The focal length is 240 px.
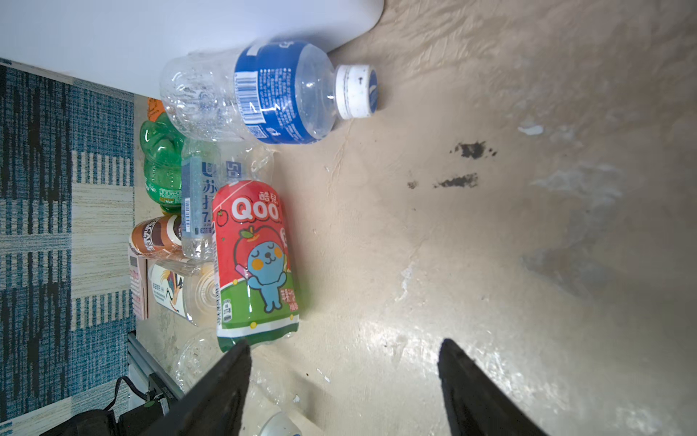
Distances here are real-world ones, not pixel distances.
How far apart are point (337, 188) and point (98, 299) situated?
2.462 feet

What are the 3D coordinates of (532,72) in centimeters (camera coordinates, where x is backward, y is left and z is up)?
(-12.5, -9.6, 6.9)

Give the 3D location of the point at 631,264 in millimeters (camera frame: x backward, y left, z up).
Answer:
(-105, -123, -20)

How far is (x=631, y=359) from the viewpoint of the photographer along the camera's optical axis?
0.105 m

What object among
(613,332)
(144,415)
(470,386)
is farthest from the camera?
(144,415)

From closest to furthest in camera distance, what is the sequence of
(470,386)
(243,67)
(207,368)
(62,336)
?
(470,386) < (243,67) < (207,368) < (62,336)

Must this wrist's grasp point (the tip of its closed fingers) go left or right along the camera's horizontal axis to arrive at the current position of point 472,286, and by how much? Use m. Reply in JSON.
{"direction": "right", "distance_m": 0.075}

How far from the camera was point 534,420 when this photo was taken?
12.5 cm

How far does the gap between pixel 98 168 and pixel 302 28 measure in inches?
28.08

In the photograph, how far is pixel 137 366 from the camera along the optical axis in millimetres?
593

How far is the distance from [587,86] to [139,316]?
0.756 metres

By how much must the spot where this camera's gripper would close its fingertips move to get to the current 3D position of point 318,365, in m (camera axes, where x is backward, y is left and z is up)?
(-0.123, 0.022, -0.073)

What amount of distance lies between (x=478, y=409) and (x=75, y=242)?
0.834 m

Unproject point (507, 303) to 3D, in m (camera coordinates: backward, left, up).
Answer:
(-0.132, -0.088, -0.044)

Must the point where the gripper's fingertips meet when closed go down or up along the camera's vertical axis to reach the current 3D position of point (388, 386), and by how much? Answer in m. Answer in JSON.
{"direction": "down", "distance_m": 0.063}

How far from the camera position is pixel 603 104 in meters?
0.110

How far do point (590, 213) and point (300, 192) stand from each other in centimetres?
19.6

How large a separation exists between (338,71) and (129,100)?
2.526 ft

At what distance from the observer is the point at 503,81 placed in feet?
0.436

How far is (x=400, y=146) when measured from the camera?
169 mm

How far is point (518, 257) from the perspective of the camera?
0.129 meters

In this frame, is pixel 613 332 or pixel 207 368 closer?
pixel 613 332

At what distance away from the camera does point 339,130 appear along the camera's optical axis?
0.202 metres

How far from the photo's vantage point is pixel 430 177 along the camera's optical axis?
0.157m

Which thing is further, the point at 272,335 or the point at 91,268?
the point at 91,268

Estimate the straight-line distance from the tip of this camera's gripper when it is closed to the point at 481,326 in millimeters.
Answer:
91

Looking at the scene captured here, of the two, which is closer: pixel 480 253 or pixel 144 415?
pixel 480 253
